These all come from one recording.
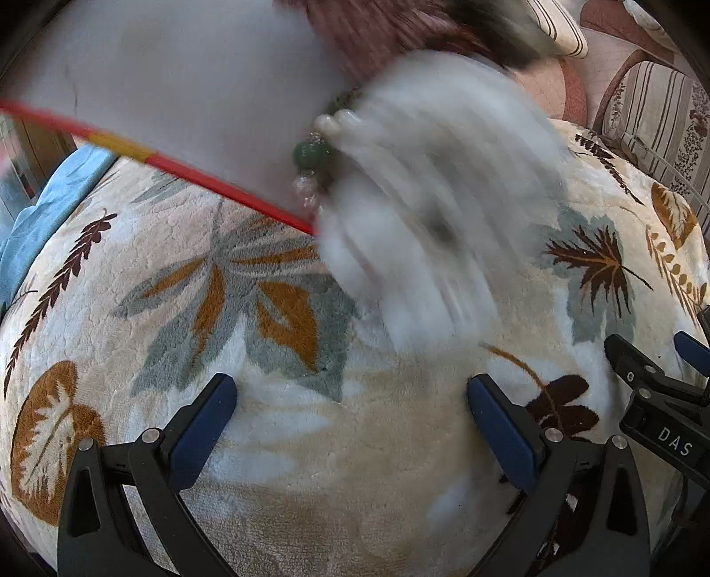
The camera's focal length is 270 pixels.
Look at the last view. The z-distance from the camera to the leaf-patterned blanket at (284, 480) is 3.2 in.
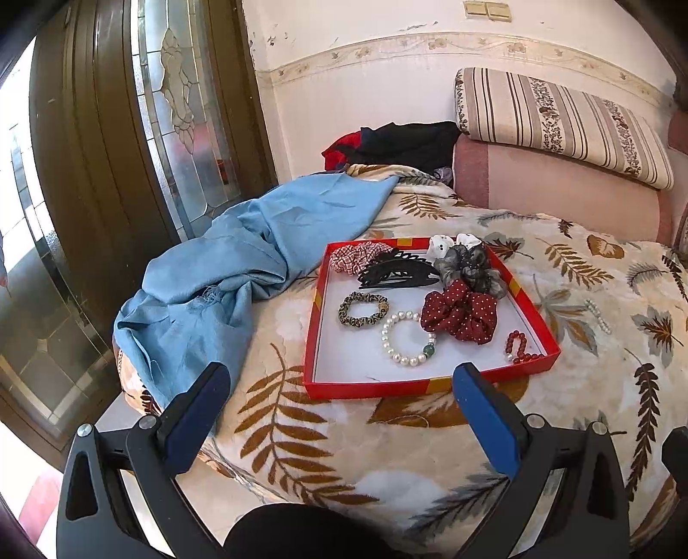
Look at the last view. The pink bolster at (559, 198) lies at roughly 20.0 in from the camera.
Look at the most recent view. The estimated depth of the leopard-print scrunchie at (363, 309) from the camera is 12.8 in.
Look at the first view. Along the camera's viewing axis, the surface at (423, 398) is 4.0 in out.
